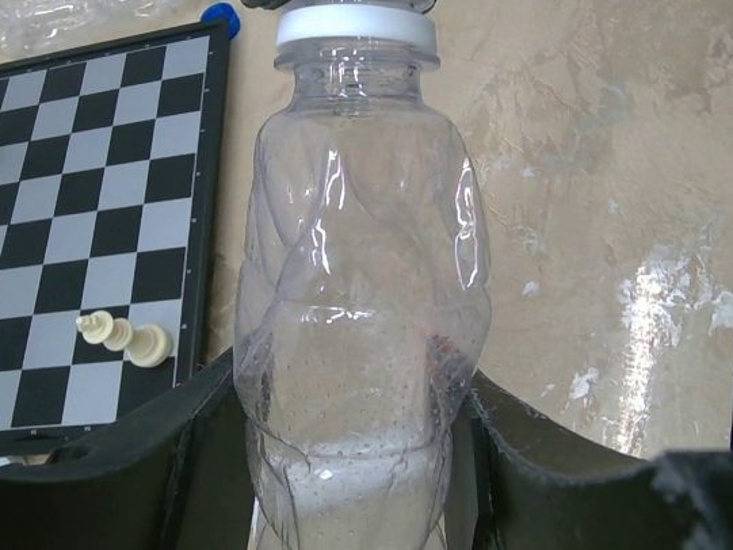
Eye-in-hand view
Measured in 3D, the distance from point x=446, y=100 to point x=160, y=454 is three hundred twenty-nine millimetres.
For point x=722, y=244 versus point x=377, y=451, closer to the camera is point x=377, y=451.
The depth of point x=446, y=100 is three hundred fifty-eight millimetres.
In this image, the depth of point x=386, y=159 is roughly ninety-one millimetres.
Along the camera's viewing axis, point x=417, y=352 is eighty-nine millimetres out.
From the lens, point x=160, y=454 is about seventy-five millimetres away.
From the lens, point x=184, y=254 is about three hundred thirty-six millimetres away.
